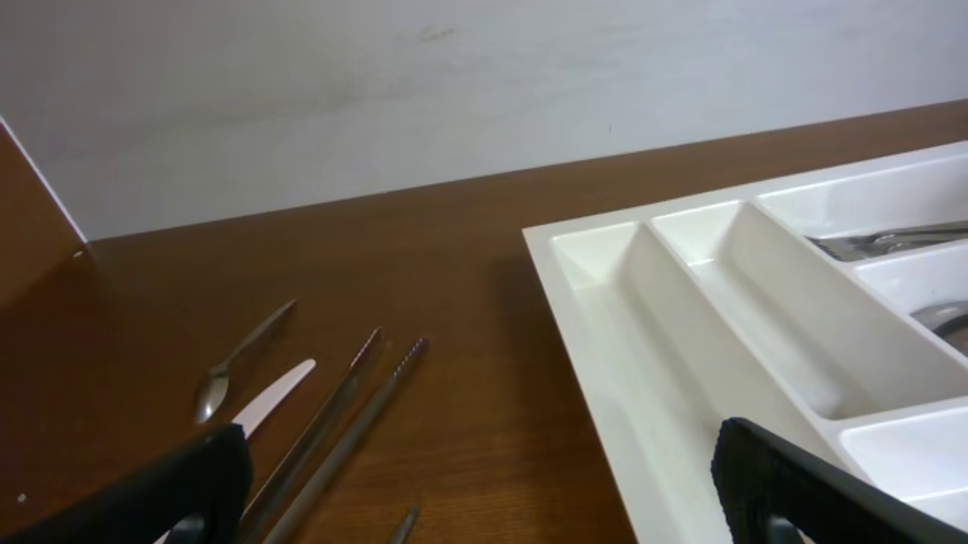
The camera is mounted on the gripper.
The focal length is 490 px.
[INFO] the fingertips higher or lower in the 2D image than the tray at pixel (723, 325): lower
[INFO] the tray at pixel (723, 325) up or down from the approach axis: down
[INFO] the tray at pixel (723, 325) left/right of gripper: right
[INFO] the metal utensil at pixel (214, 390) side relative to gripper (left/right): left
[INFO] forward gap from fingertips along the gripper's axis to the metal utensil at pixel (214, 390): 21 centimetres
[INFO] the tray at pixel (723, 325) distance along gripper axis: 17 centimetres
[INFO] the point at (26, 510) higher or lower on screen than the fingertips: lower
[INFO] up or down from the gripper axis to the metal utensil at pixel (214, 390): down
